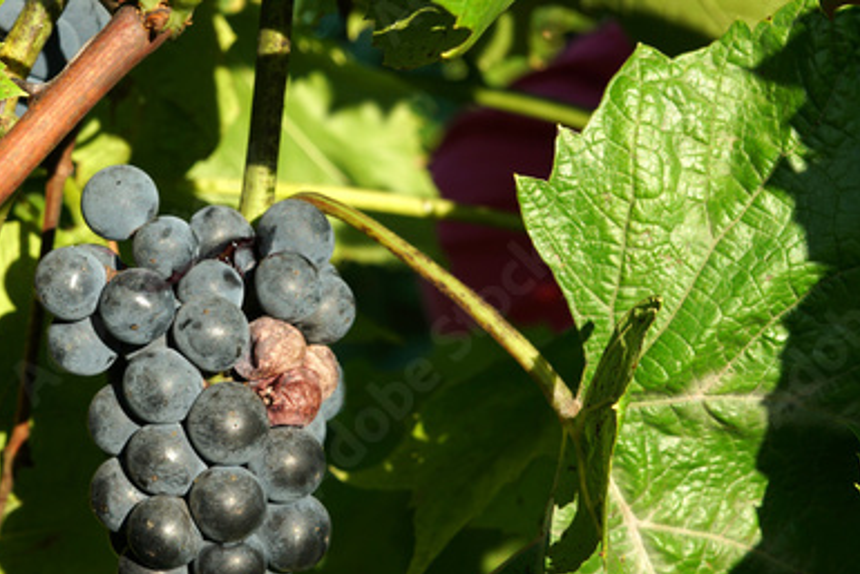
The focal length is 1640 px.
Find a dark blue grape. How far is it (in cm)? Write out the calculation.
Location: (161, 461)
Edges: (128, 443), (195, 476)
Span in the image = √((195 - 128)² + (476 - 443)²) = 75 px
True span ≈ 1.5 cm
Distance = focal length · true span / span in the image = 1640 · 1.5 / 75 = 32.8 cm
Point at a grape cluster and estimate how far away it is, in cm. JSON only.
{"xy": [202, 385], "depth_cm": 32.5}
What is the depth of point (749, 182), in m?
0.360
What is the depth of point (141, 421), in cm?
32.6
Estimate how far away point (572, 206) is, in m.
0.361
